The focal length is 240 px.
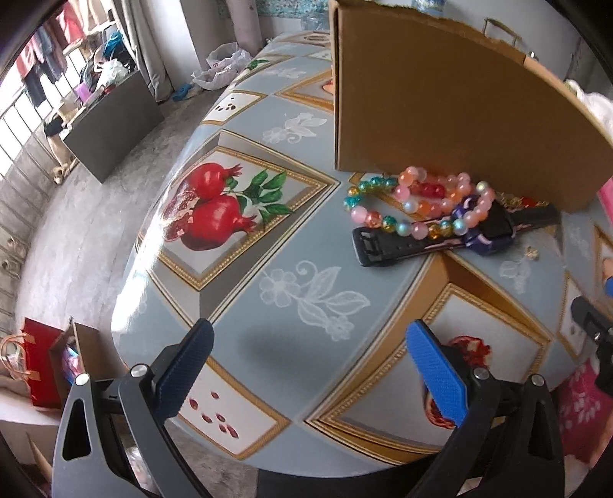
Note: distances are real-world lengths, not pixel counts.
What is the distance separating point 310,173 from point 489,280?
0.470 feet

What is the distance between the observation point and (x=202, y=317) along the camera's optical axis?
0.412 ft

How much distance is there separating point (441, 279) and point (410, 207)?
0.049 m

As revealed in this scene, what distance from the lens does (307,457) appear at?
0.318ft

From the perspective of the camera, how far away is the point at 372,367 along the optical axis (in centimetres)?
10.9

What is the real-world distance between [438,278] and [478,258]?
1.49 inches

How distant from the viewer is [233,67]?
3.394 feet

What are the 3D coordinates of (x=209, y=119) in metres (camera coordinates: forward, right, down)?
(0.206, -0.105, -0.150)

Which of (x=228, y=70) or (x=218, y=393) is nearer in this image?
(x=218, y=393)

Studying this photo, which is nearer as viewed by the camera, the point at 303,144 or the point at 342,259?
the point at 342,259

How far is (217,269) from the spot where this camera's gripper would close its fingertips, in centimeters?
6.1

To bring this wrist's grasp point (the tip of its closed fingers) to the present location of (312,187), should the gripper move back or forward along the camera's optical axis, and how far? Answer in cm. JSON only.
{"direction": "forward", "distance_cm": 2.4}

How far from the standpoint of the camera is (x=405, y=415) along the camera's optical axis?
99mm

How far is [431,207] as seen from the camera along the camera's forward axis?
0.137m

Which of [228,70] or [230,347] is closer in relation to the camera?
[230,347]

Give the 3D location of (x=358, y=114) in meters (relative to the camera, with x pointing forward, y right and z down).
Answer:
(0.114, 0.029, -0.082)

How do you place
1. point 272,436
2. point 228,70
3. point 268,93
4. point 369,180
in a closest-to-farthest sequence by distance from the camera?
point 272,436 < point 369,180 < point 268,93 < point 228,70

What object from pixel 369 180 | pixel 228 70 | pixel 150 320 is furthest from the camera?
pixel 228 70

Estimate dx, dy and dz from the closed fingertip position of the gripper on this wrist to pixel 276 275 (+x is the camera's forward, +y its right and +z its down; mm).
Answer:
(1, -17, -25)

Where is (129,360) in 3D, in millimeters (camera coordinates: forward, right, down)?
(119, -125, 72)

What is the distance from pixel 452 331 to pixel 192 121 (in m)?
1.362

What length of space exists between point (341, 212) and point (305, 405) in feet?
0.377

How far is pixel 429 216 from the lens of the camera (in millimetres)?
137

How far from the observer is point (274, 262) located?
5.32 inches

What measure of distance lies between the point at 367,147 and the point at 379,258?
2.83 inches

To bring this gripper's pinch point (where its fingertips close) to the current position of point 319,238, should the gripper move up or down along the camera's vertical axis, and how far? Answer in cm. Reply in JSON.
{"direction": "up", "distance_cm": 4.6}

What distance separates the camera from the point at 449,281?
121 mm
